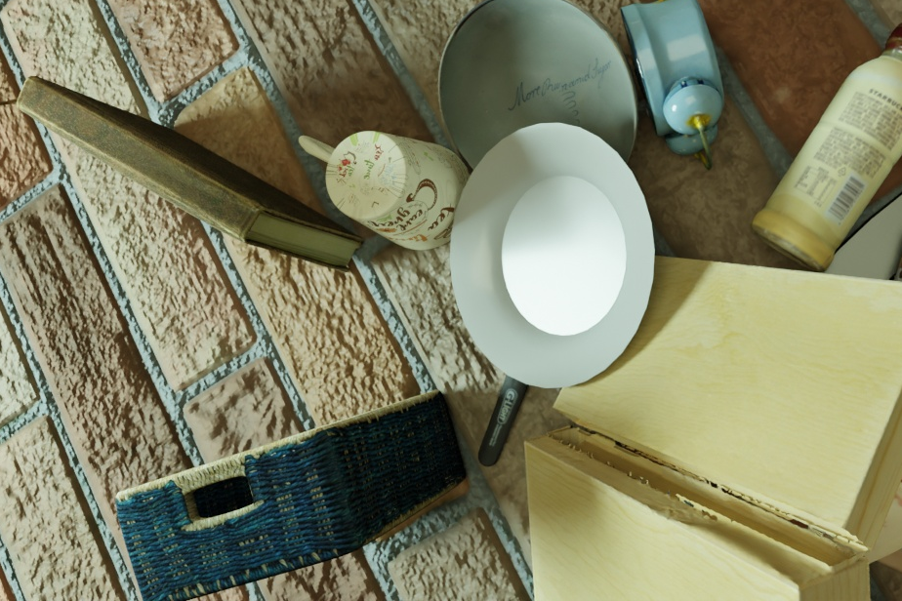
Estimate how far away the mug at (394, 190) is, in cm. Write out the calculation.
Edges: (298, 139), (462, 189)
Real span ~ 12.1 cm
Span in pixels = sqrt((462 - 298)**2 + (189 - 139)**2) = 171 px
Focal length ~ 900 px
Depth = focal length * real span / span in pixels = 900 * 12.1 / 171 = 63.7 cm
